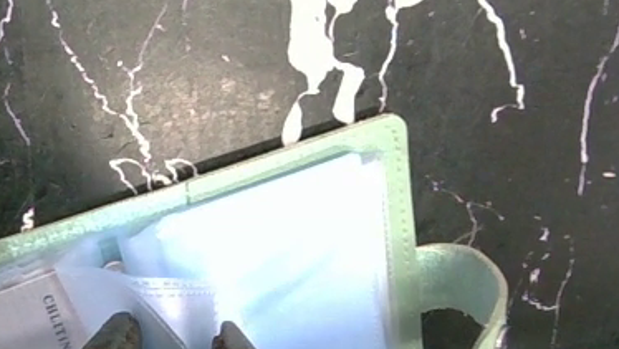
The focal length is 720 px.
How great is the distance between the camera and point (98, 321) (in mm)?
163

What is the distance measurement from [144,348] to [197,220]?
1.29 inches

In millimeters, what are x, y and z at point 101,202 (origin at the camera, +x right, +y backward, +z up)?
(-48, -161, -6)

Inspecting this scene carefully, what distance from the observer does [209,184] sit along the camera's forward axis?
0.170m

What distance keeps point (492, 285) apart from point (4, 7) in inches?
6.17

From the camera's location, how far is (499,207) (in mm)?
216

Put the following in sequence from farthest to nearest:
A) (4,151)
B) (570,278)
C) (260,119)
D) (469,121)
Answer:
(570,278) > (469,121) > (260,119) > (4,151)

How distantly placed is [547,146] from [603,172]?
0.082 ft

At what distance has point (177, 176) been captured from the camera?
16.8 centimetres

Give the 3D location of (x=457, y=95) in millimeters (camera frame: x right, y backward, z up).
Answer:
(37, -196, 20)

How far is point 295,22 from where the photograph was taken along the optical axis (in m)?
0.169

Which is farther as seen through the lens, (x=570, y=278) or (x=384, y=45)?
(x=570, y=278)

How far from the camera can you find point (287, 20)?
16.9 centimetres

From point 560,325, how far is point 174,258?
0.139 meters

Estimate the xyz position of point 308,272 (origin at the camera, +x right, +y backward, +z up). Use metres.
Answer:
(-0.001, -0.188, -0.026)

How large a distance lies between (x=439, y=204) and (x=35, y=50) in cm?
11.5

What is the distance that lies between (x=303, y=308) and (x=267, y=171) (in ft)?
0.131

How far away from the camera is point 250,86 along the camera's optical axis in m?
0.169

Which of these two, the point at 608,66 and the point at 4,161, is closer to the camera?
the point at 4,161

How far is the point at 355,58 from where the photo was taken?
17.9cm

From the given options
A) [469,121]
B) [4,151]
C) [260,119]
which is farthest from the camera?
[469,121]

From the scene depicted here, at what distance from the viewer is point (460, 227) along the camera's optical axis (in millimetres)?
212

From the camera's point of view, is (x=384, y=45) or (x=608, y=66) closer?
(x=384, y=45)
